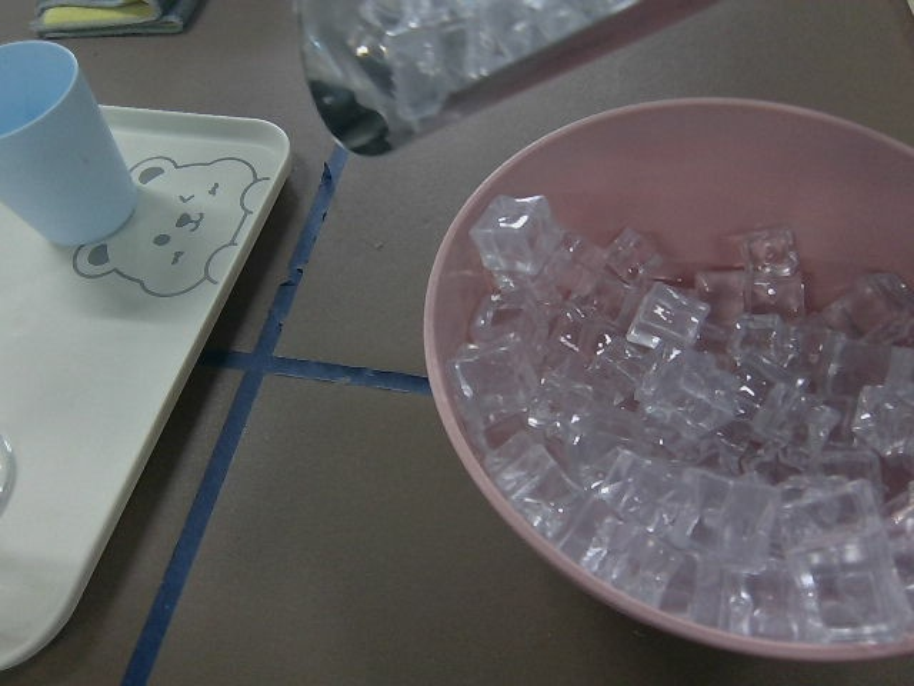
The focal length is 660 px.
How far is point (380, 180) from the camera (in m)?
0.39
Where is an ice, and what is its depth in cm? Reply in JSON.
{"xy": [667, 315], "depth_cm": 26.3}
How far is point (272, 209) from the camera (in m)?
0.38
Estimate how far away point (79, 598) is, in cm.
26.8
